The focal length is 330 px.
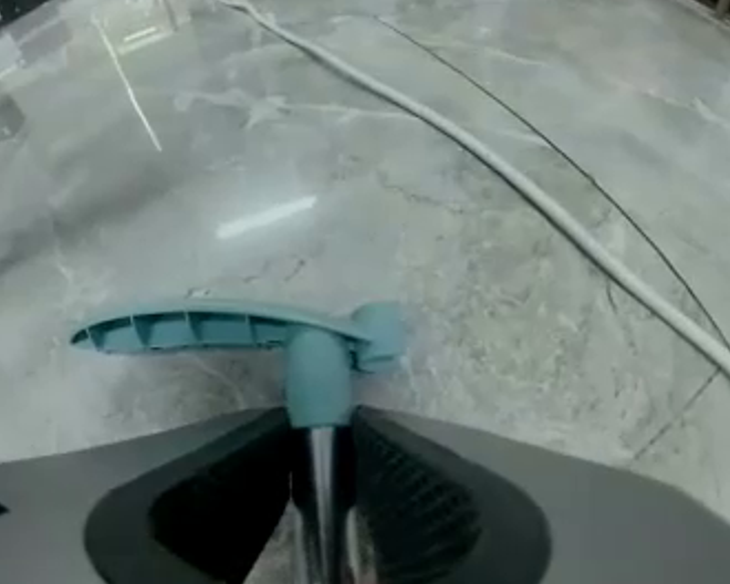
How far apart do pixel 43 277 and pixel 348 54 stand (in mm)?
332

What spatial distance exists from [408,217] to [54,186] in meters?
0.30

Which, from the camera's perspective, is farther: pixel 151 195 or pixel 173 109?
pixel 173 109

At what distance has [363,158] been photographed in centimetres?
21.0

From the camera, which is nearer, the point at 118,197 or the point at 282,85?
the point at 118,197

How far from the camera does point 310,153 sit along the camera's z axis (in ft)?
0.70

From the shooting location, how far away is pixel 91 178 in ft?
0.70

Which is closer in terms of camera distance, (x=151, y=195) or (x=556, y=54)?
(x=151, y=195)

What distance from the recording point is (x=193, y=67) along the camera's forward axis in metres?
0.29

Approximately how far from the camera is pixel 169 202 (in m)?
0.20

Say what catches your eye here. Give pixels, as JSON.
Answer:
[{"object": "rod", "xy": [315, 560]}, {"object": "teal grip", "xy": [235, 332]}]

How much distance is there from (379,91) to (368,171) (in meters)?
0.09

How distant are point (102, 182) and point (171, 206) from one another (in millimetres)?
84

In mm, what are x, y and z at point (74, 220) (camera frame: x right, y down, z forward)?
(-223, -50, 197)

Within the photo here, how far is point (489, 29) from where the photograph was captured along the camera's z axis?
0.30 meters

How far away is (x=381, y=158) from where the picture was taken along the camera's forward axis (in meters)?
0.21

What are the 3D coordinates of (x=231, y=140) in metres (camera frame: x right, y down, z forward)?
(-0.101, -0.114, 0.223)

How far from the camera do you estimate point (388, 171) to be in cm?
20.6
